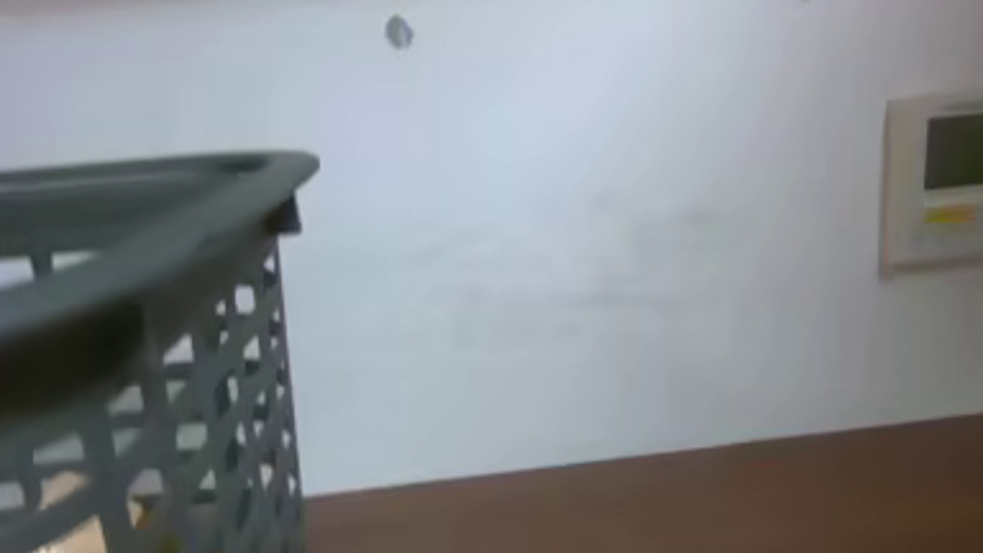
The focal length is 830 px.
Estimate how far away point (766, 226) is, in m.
0.626
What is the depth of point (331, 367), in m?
0.620
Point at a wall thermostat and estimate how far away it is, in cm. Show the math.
Position in the image: (981, 172)
Endpoints: (970, 93), (970, 257)
Size in pixels = 257 − 93 = 164 px
True size ≈ 12.3 cm
Depth = focal length × true size ÷ size in pixels = 830 × 12.3 ÷ 164 = 62.2 cm
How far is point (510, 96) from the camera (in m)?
0.573
